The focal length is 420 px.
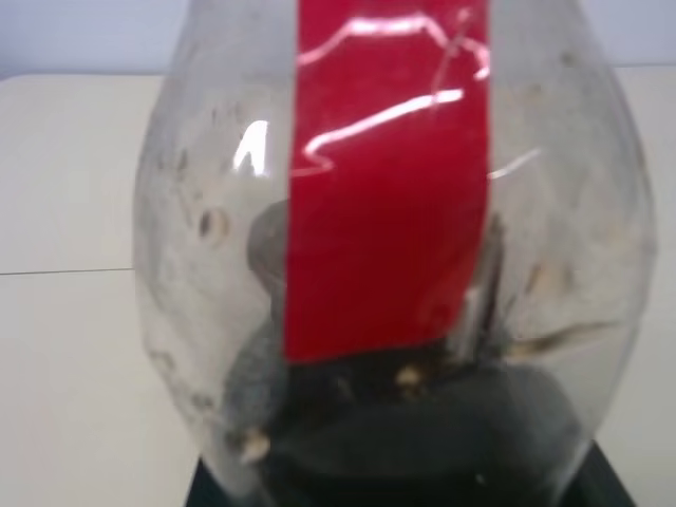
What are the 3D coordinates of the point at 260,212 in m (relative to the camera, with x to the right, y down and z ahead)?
(-0.033, -0.020, 0.181)

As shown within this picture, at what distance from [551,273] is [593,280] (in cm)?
1.8

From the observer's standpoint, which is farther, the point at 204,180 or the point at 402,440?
the point at 204,180

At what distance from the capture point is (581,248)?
188 millimetres

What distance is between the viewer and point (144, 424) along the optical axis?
0.149 metres

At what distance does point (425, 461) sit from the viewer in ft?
0.209

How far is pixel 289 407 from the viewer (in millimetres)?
83

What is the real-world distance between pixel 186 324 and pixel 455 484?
0.121 m

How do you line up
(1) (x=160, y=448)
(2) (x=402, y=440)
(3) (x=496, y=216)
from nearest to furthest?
(2) (x=402, y=440)
(1) (x=160, y=448)
(3) (x=496, y=216)

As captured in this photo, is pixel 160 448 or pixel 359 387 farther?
pixel 160 448

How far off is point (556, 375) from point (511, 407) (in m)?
0.066

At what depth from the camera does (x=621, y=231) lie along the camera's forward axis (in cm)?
19.8

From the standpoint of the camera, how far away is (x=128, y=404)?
15.4cm

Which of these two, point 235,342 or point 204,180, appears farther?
point 204,180

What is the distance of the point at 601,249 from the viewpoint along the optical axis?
0.617ft

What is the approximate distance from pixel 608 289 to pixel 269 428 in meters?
0.163

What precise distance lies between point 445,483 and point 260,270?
0.118 m

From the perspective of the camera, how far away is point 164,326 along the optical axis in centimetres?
15.8

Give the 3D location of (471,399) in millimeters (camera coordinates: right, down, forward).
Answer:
(28, 30, 87)

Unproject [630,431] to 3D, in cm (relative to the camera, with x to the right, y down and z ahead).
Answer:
(10.8, 6.4, 15.2)

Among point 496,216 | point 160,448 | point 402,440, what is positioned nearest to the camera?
point 402,440

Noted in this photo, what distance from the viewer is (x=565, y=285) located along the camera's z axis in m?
0.176

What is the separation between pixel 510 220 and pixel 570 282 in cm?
3.7
